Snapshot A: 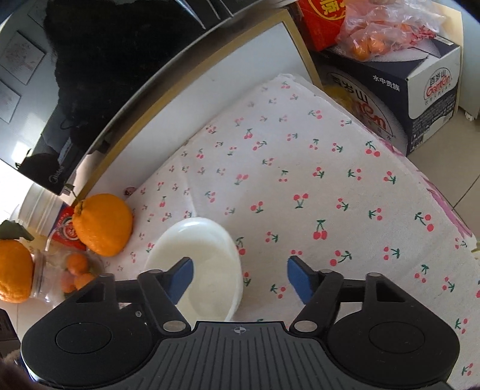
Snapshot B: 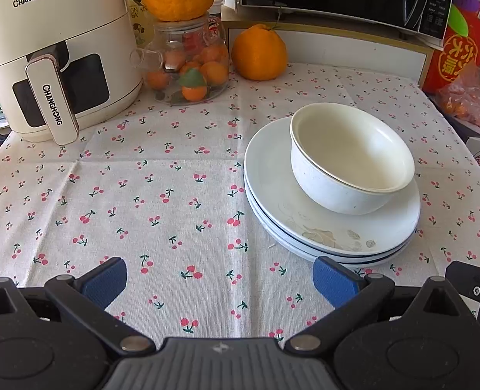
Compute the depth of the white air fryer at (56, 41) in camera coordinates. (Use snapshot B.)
Somewhere near 257 mm.
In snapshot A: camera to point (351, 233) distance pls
Point (351, 233) sits about 160 mm away.
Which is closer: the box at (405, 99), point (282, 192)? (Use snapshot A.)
It looks like point (282, 192) is nearer.
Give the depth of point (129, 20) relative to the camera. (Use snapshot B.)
Around 335 mm.
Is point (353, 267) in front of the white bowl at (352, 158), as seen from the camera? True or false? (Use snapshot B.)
True.
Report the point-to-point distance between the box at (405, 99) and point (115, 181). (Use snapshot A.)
roughly 561 mm
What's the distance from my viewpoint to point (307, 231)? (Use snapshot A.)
Roughly 182 mm.
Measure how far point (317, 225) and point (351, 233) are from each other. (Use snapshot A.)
Close to 31 mm.
